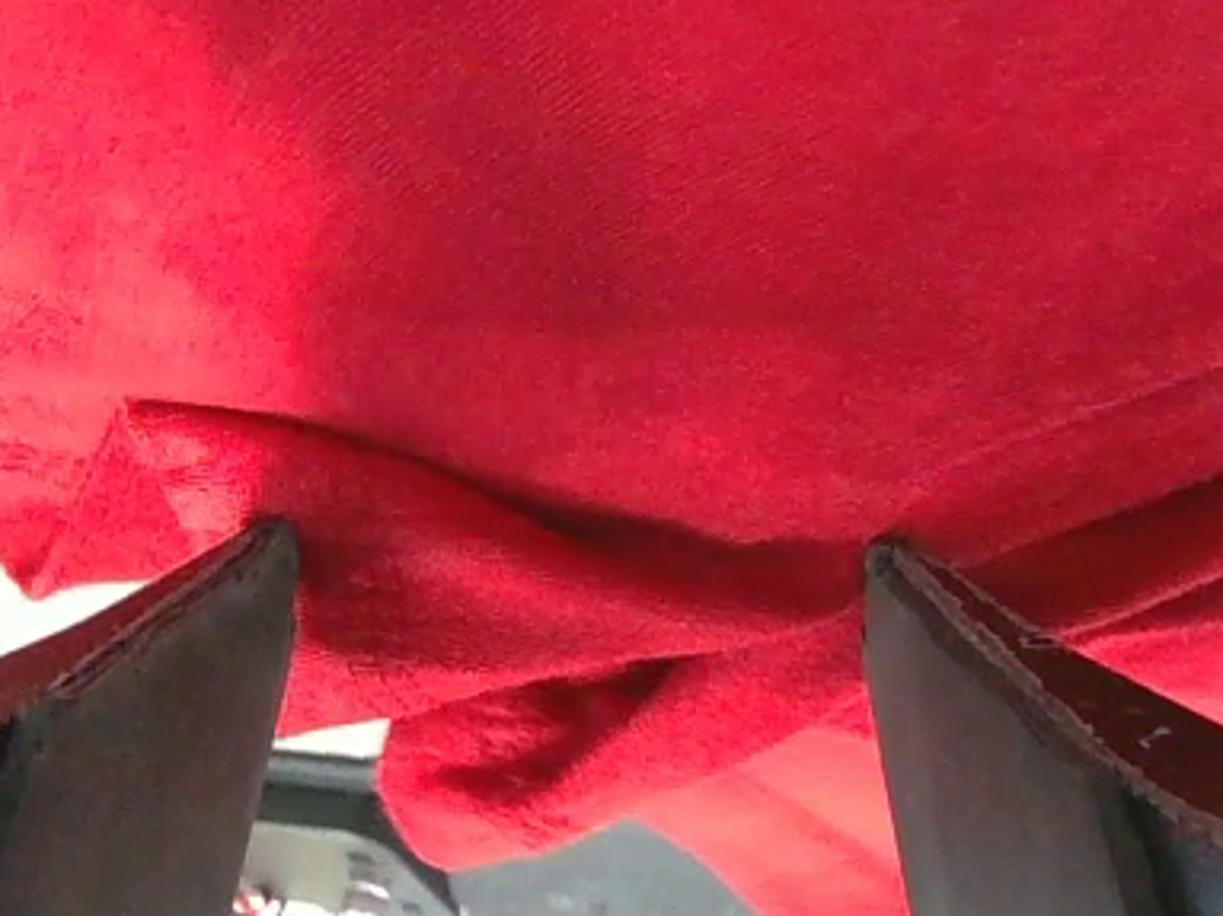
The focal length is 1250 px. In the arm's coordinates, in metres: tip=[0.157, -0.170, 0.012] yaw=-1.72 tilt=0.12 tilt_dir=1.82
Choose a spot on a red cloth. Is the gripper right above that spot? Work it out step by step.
Red cloth: pixel (627, 126)
Going straight down, the gripper lands at: (578, 561)
Error right in the image: about 0.004 m
Error up in the image: about 0.058 m
Image right, in the arm's axes = (cos(yaw), sin(yaw)) = (cos(-1.72), sin(-1.72)) = (-0.149, -0.989)
Image up, in the arm's axes = (-sin(yaw), cos(yaw)) = (0.989, -0.149)
Move = error right * image right + error up * image up = 0.004 * (-0.149, -0.989) + 0.058 * (0.989, -0.149) = (0.057, -0.013) m
Target = tip + move = (0.157, -0.170) + (0.057, -0.013) = (0.214, -0.183) m
Length of the move = sqrt(0.057^2 + (-0.013)^2) = 0.058 m
Lined up (within 0.02 m)? 0.058 >= 0.02, so no
